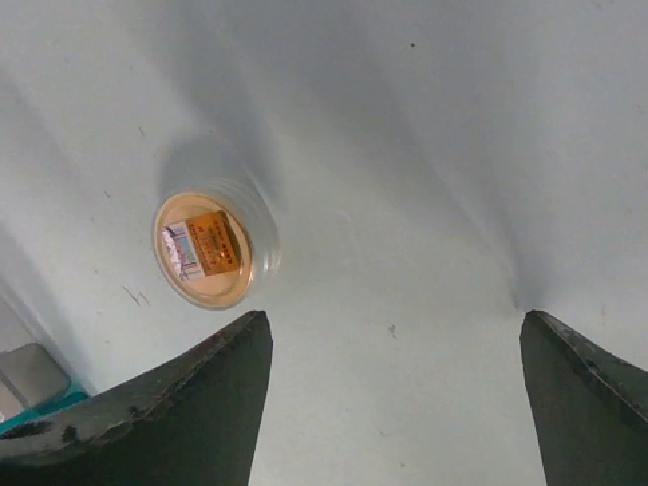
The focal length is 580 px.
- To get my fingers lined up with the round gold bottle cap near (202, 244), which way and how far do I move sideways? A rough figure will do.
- left: 2 inches
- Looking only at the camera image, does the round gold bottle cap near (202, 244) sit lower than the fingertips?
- no
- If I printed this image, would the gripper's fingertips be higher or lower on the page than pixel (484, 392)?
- higher
